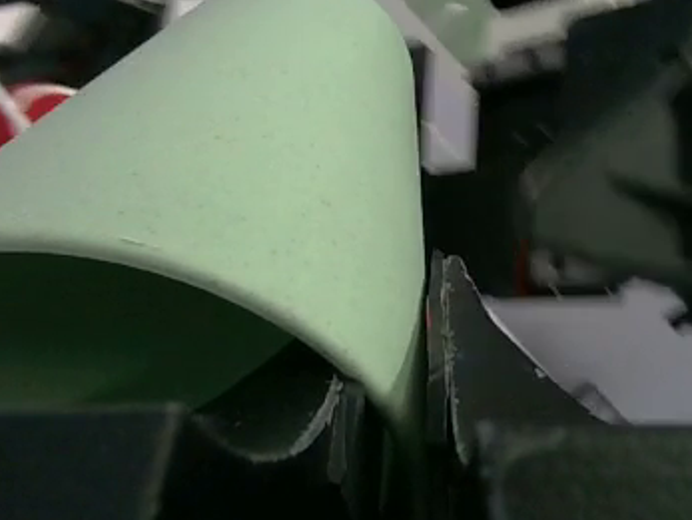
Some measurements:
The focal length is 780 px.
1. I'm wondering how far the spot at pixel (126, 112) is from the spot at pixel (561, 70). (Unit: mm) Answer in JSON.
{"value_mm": 200}
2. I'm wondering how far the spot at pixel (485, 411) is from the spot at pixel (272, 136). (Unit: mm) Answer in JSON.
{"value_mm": 52}
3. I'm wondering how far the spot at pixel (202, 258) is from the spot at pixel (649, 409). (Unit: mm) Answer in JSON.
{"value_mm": 867}
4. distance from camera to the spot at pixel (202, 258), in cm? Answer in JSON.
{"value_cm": 8.3}
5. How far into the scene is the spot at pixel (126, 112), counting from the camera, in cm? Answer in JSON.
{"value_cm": 10.8}
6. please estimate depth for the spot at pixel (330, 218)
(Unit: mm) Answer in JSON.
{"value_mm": 101}
